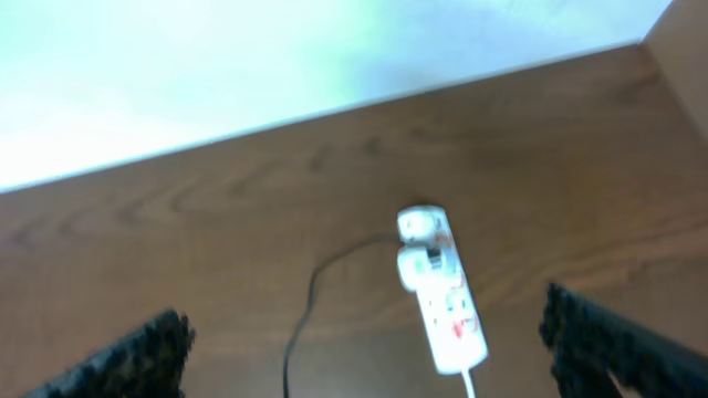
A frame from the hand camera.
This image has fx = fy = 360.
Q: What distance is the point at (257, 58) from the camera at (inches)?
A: 18.9 in
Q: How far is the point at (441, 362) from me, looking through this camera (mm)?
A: 432 mm
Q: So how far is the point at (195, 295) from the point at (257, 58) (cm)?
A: 35.2 cm
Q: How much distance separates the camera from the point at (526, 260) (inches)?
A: 19.1 in
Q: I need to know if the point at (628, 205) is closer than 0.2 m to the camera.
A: No
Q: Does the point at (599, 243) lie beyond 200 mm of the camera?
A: Yes
